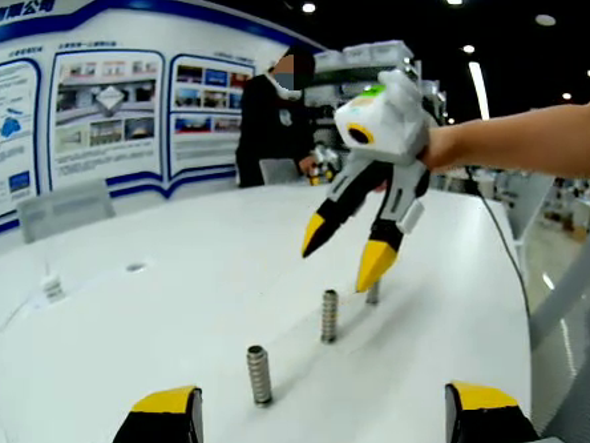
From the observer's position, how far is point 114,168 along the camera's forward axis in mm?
1816

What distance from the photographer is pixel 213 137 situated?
2464 mm

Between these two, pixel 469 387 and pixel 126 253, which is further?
pixel 126 253

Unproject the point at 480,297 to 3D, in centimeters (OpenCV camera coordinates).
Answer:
(27.6, 10.6, 34.2)

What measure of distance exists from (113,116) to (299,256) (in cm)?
202.9

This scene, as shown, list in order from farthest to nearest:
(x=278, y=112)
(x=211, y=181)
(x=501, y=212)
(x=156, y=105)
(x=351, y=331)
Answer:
1. (x=211, y=181)
2. (x=156, y=105)
3. (x=278, y=112)
4. (x=501, y=212)
5. (x=351, y=331)

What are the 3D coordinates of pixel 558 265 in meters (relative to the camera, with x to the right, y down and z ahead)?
(2.746, 0.349, 1.949)

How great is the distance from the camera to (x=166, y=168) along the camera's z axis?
2.176 m

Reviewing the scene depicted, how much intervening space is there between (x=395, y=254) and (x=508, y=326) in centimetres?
21.1

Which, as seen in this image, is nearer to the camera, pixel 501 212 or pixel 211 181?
pixel 501 212

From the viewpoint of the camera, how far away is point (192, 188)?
7.879 feet

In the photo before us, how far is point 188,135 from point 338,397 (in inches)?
96.45

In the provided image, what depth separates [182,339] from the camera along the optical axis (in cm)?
27.1

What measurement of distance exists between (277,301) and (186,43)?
2529mm

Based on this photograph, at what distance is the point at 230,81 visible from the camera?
245.3 centimetres

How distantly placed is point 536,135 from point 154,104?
94.27 inches

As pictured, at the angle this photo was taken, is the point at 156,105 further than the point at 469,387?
Yes

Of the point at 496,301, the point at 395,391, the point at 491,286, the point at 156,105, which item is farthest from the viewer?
the point at 156,105

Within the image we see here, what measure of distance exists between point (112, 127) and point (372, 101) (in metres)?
2.176

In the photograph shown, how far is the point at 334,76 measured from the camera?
103.77 inches

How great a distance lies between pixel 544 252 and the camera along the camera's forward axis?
230.6cm

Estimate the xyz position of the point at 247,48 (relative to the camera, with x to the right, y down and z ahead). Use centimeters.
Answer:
(-51.2, -179.4, 248.8)

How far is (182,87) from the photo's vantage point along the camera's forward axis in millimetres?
2096
